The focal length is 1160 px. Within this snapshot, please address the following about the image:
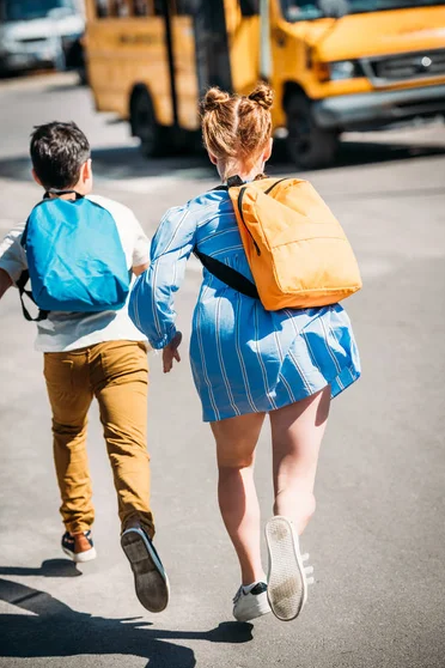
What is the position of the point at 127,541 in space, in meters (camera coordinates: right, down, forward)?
(-0.29, 0.64, 3.59)

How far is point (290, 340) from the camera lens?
335 centimetres

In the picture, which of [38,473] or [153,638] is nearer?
[153,638]

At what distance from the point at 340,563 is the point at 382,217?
21.4 ft

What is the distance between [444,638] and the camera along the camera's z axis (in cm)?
356

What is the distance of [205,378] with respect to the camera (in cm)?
343

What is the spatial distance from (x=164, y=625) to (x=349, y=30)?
1008 cm

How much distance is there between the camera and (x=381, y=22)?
12929 millimetres

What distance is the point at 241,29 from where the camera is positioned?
13346mm

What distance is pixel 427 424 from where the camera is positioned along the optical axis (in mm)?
5556

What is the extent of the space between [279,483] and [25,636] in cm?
102

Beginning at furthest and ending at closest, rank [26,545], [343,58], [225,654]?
[343,58], [26,545], [225,654]

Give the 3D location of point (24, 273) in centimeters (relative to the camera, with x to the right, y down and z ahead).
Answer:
(-69, -21, 403)

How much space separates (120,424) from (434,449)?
1860mm

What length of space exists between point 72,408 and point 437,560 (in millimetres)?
1411

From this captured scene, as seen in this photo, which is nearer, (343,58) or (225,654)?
(225,654)

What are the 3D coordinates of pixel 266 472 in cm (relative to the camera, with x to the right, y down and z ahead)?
(19, 61, 511)

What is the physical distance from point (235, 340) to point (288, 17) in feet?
33.9

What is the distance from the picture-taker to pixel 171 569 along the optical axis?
4210 mm

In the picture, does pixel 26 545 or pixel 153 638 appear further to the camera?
pixel 26 545

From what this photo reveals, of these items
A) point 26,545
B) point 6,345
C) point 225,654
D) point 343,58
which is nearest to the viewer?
point 225,654

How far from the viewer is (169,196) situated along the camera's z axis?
40.1 feet

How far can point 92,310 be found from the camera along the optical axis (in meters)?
3.91
